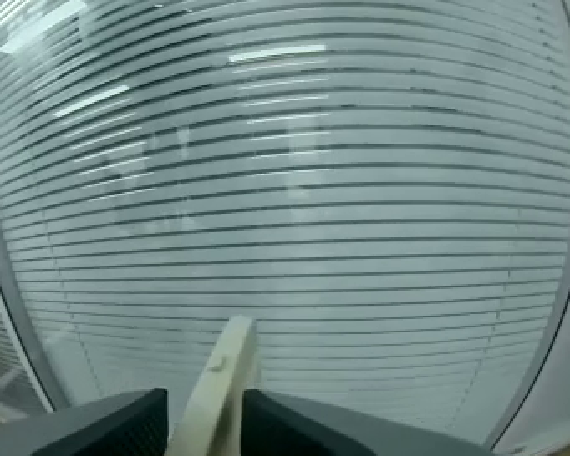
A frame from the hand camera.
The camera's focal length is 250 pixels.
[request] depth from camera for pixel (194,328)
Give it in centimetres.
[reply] ~33.8 centimetres.
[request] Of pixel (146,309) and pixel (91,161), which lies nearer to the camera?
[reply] Pixel (91,161).
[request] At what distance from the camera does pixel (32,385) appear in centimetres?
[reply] ~31.6 centimetres.
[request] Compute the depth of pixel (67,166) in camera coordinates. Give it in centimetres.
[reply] ~27.9 centimetres.
